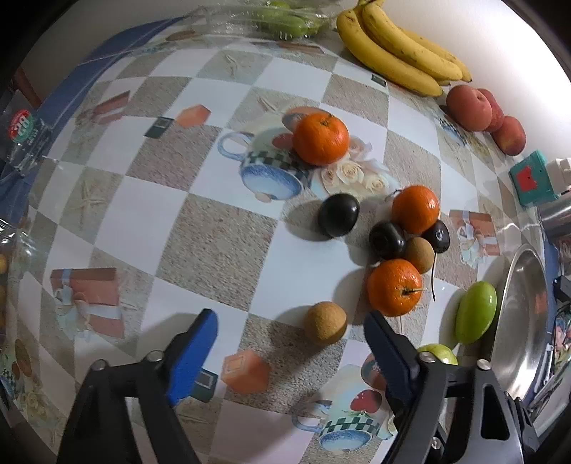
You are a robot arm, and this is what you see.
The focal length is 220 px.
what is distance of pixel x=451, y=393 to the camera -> 5.5 centimeters
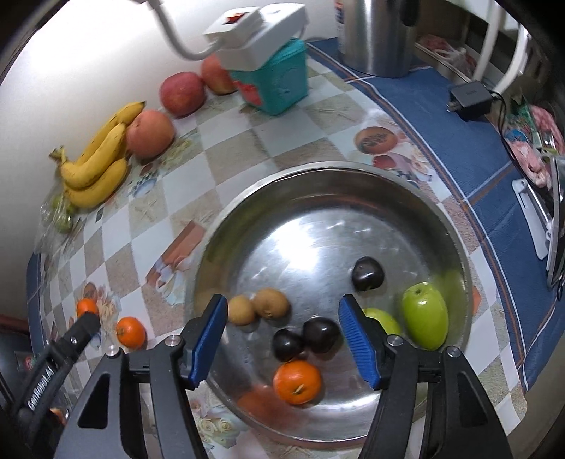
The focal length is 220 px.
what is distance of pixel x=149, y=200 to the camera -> 23.8 centimeters
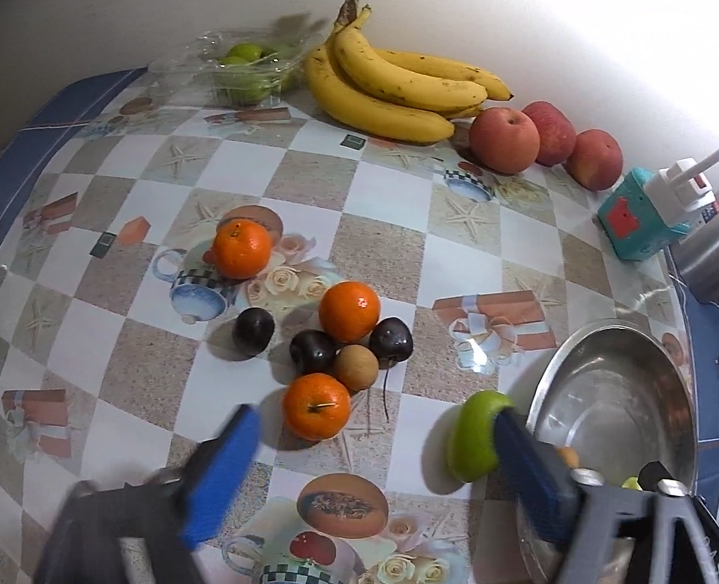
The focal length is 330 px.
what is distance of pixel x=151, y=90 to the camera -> 32.9 centimeters
